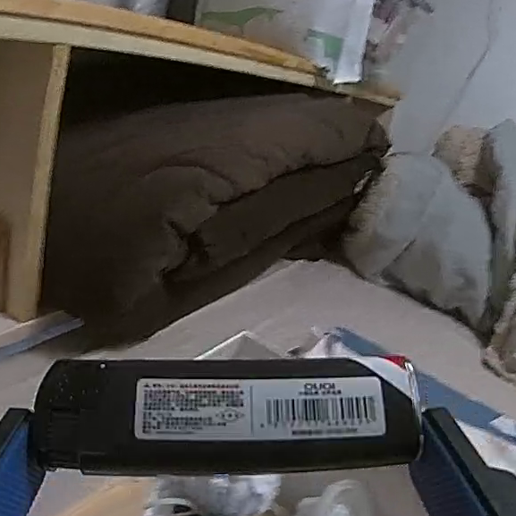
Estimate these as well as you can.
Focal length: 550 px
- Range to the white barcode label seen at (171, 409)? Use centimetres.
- approx. 10.6 centimetres
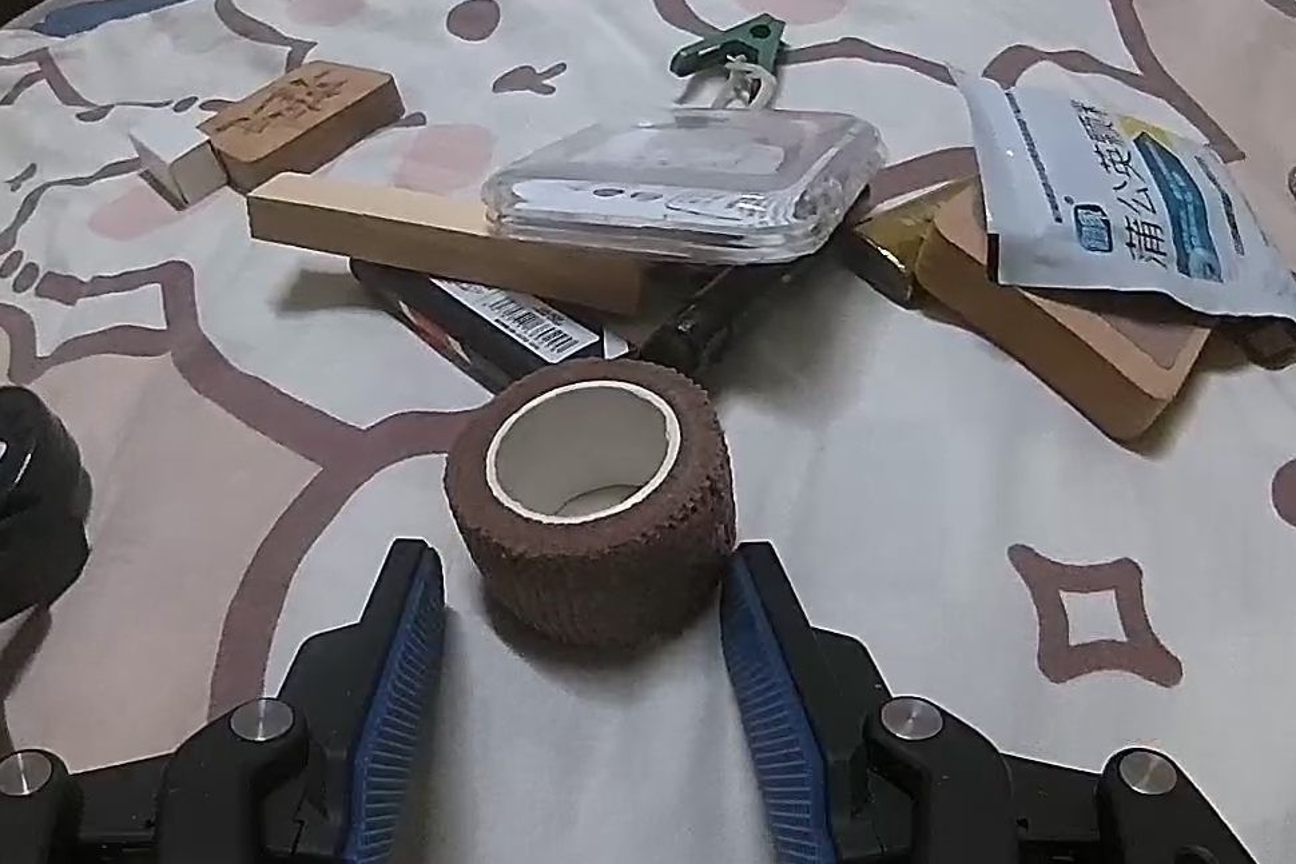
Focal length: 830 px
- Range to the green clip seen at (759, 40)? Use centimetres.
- approx. 25.4 centimetres
